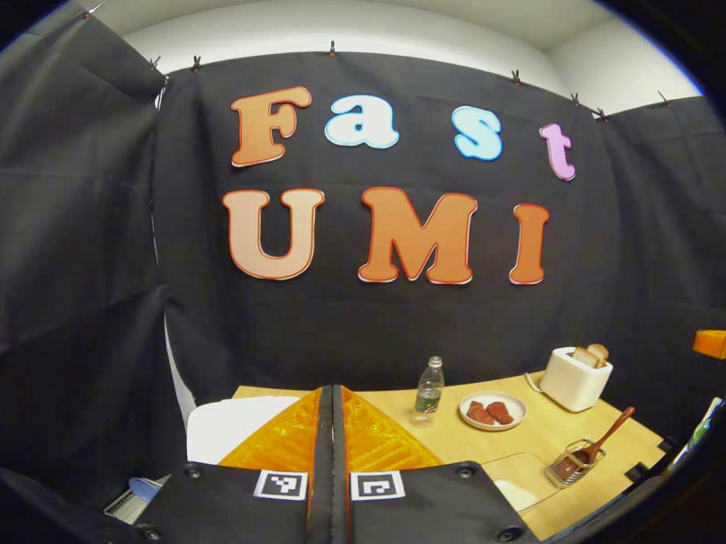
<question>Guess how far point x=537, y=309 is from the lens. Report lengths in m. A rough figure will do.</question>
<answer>0.92 metres</answer>
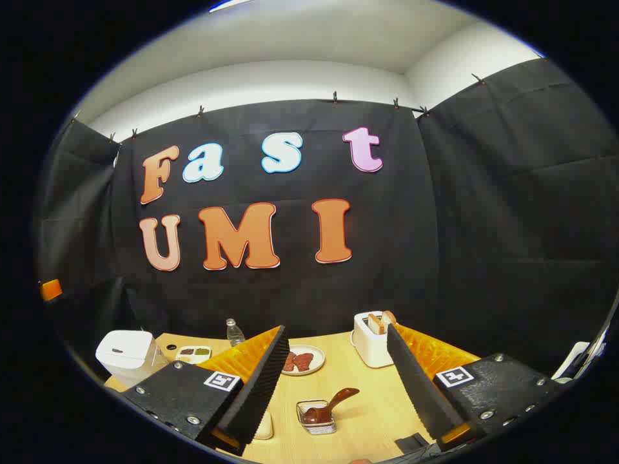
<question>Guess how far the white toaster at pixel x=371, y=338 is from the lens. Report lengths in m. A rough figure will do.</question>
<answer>0.51 metres</answer>
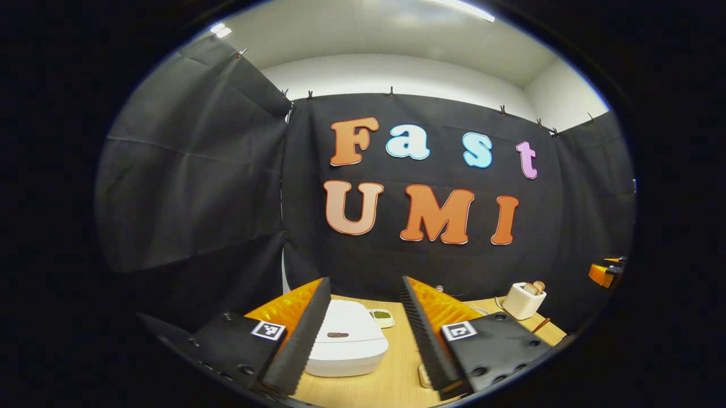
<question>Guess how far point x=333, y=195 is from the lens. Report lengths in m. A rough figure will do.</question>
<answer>0.98 metres</answer>
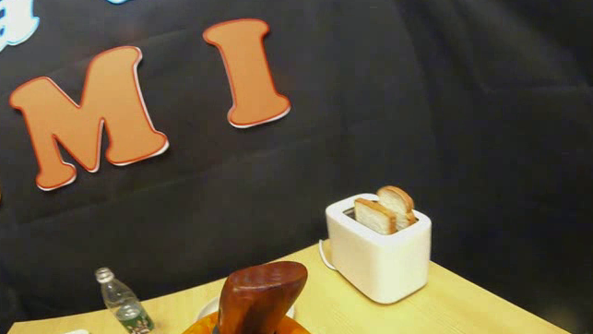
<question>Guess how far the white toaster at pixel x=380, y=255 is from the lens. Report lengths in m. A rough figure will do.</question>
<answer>0.42 metres</answer>
